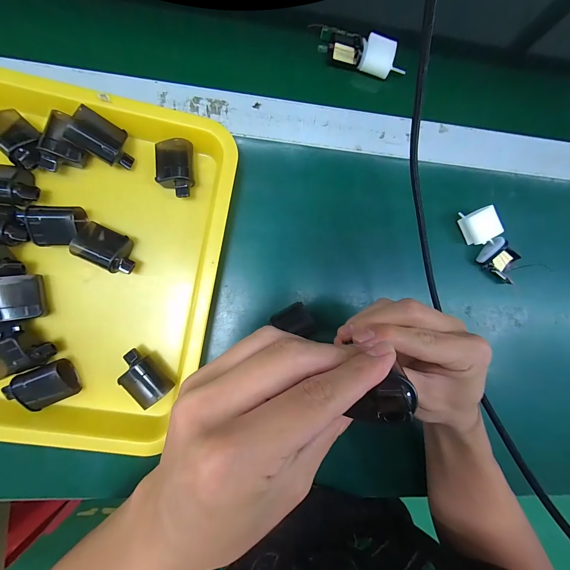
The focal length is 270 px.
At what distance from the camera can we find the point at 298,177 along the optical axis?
305 mm

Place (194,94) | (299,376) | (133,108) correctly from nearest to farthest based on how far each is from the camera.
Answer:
(299,376) < (133,108) < (194,94)

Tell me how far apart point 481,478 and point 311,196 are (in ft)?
1.004

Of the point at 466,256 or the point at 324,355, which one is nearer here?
the point at 324,355

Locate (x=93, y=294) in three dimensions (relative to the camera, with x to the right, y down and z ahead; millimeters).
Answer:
(-198, 9, 277)

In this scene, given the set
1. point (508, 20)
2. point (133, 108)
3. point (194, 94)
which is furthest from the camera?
point (508, 20)

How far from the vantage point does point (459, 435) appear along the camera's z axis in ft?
0.694

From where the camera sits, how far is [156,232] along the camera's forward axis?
28.5cm

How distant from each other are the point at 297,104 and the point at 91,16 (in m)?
0.312

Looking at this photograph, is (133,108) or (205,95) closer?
(133,108)

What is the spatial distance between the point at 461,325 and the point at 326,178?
0.672ft

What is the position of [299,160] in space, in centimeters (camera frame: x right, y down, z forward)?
(1.6, -14.2, 30.4)

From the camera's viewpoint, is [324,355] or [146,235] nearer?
[324,355]

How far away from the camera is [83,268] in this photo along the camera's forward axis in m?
0.273

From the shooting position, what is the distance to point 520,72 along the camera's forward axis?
53.2 centimetres

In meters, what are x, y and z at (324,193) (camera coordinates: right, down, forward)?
(0.045, -0.106, 0.308)

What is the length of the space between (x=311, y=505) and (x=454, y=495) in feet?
0.439

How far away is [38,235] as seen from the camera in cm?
25.3

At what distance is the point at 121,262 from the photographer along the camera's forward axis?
0.263 metres

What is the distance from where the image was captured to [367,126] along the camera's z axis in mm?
314

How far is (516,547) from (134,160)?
50.6cm

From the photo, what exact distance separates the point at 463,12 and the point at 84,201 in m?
0.961

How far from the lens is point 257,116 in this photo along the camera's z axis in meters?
0.299
